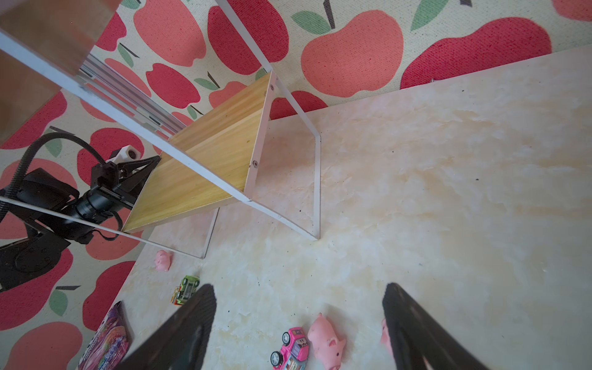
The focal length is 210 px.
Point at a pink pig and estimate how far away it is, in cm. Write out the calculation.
Pixel: (327, 347)
Endpoints: (314, 355), (335, 335)
Size in the image = sqrt((335 - 314)**2 + (355 - 335)**2) = 29 px
True size ~ 3.0 cm
Depth = focal length * true size / size in the image = 210 * 3.0 / 29 = 21.7 cm
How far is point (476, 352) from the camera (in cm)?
18.3
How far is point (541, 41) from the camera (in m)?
0.277
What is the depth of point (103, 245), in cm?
62.0
